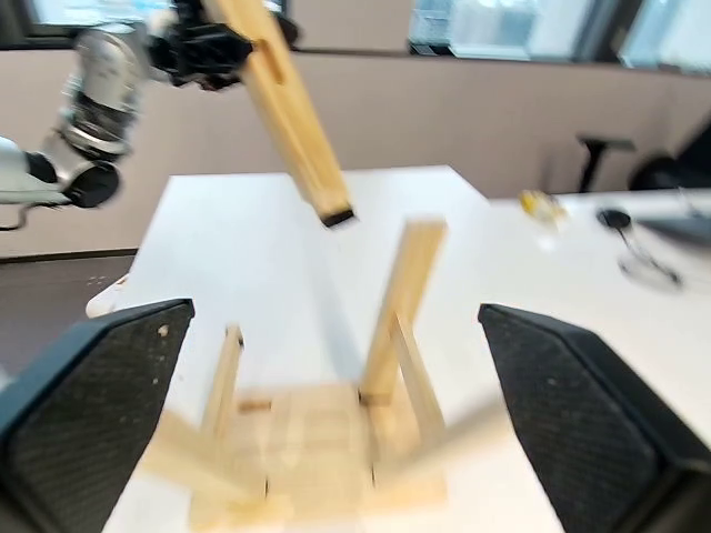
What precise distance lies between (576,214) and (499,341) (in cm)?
78.7

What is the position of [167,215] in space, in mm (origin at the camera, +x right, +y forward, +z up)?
(-367, 675, 140)

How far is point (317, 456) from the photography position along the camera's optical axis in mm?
331

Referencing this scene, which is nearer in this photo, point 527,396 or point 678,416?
point 678,416

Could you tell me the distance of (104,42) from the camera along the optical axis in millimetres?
333

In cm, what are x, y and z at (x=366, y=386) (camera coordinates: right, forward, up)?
(1.6, 37.1, -11.1)

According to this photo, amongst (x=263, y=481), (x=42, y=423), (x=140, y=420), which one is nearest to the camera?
(x=42, y=423)

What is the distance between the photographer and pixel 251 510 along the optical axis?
0.975 ft

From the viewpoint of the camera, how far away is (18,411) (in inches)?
1.92

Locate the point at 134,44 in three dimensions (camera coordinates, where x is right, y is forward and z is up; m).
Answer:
(-0.223, 0.346, 0.249)

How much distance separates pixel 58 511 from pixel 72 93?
0.478 m

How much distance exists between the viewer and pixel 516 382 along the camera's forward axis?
83mm

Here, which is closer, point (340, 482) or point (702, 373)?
point (340, 482)

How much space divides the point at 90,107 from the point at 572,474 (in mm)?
502

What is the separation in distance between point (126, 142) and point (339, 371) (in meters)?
0.379

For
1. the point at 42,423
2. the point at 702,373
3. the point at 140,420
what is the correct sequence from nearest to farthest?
the point at 42,423 < the point at 140,420 < the point at 702,373

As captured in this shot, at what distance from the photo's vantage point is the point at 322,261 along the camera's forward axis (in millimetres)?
584

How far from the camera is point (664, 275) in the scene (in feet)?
1.878

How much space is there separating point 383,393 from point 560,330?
0.323m

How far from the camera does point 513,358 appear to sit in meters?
0.085

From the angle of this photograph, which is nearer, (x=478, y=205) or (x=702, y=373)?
(x=702, y=373)

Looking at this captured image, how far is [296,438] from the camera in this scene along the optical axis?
344mm

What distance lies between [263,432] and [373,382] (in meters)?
0.124
